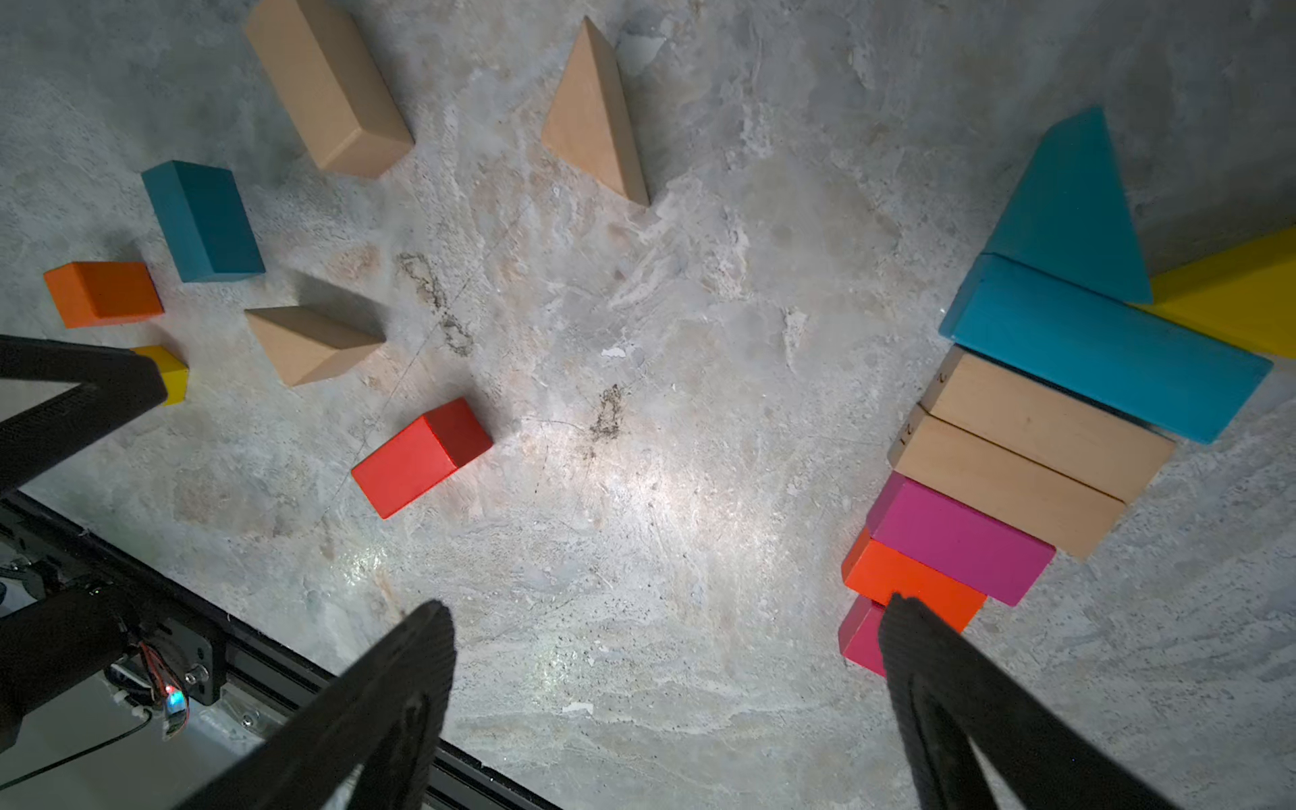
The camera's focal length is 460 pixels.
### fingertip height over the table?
To bring its tips level with the table, the hand must descend 4.8 in.

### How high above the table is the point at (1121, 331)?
Measured up from the table, the point at (1121, 331) is at 0.9 in.

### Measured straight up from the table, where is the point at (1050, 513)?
Relative to the table, the height of the point at (1050, 513) is 0.6 in.

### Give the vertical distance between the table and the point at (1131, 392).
Measured up from the table, the point at (1131, 392) is at 0.7 in.

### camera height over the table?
The camera is 8.0 in above the table.

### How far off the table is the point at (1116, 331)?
Relative to the table, the height of the point at (1116, 331) is 0.8 in.

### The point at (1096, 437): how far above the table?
The point at (1096, 437) is 0.7 in above the table.

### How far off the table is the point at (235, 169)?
The point at (235, 169) is 0.0 in above the table.

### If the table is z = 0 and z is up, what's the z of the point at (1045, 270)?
Measured up from the table, the point at (1045, 270) is at 1.0 in.

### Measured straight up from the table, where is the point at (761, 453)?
Measured up from the table, the point at (761, 453) is at 0.0 in.

